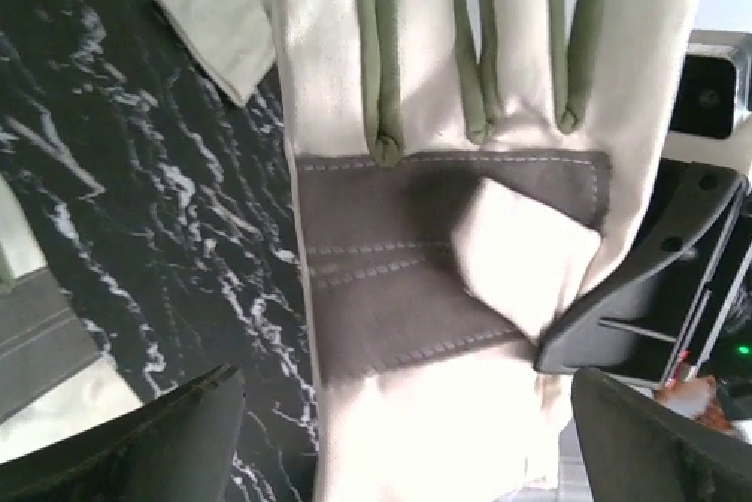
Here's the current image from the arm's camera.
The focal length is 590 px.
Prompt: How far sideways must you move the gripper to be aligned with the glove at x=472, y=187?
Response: 2.2 cm right

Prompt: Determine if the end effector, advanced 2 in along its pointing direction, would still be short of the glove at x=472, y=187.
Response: Yes

